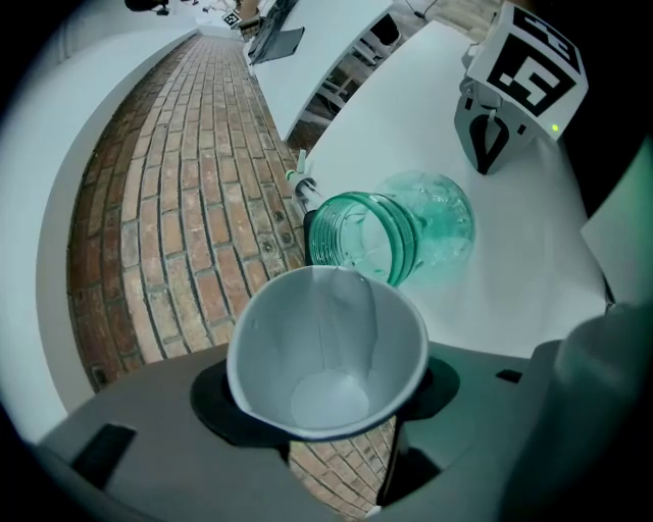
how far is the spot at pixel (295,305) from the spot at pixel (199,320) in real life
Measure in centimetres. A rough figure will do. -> 32 cm
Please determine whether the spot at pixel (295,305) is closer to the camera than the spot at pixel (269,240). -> yes
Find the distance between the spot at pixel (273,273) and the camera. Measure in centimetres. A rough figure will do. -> 39 cm
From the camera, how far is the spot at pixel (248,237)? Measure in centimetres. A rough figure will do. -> 38 cm
